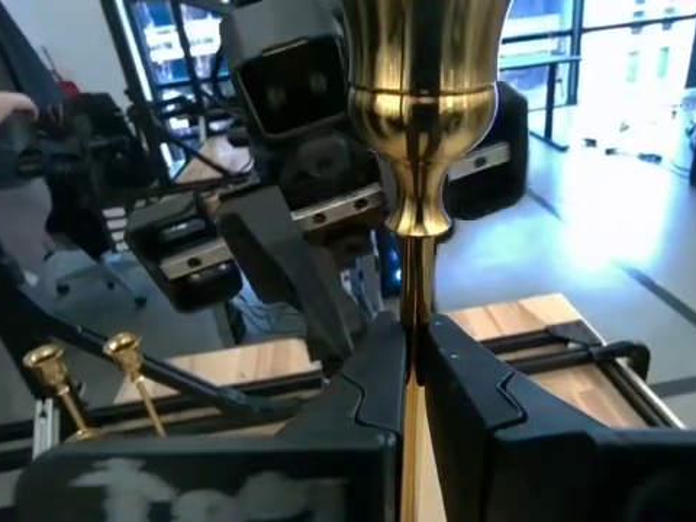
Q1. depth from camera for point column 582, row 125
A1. Roughly 4438 millimetres.

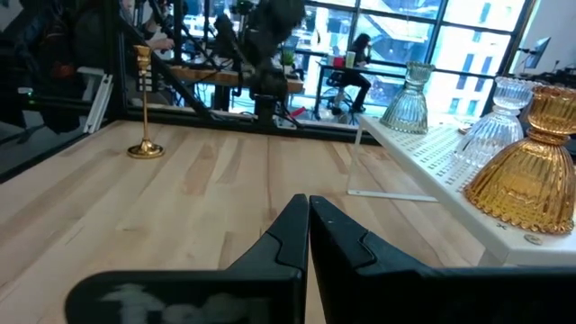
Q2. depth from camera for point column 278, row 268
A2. Roughly 58 millimetres.

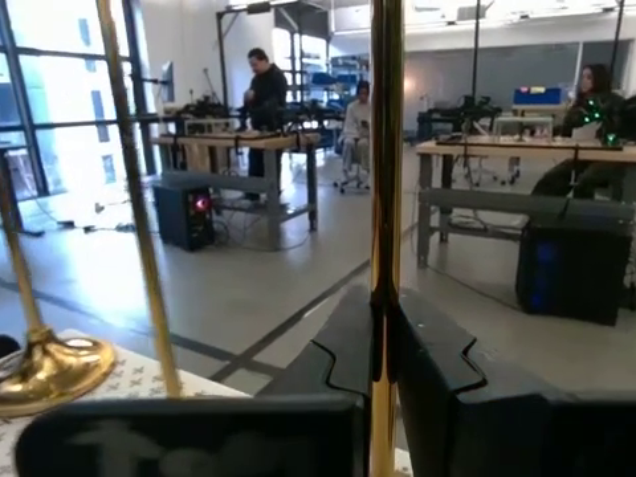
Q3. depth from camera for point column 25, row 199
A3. Roughly 4791 millimetres.

